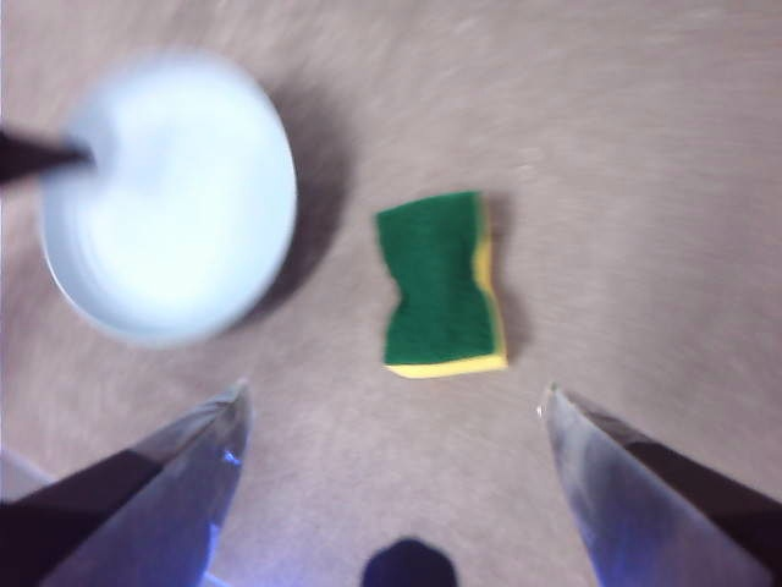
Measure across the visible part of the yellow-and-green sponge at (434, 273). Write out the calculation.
Actual size ~ 10.5 cm
Edge pixels: (426, 198), (447, 376)
Apparent size = sqrt((447 - 426)**2 + (376 - 198)**2) = 179 px
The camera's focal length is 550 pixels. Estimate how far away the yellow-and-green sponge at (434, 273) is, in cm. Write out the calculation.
Distance = focal length * actual size / apparent size = 550 * 10.5 / 179 = 32.3 cm
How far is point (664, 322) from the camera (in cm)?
29.4
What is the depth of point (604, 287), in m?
0.310
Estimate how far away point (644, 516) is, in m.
0.084
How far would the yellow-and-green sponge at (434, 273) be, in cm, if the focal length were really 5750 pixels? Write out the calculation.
Distance = focal length * actual size / apparent size = 5750 * 10.5 / 179 = 337.3 cm
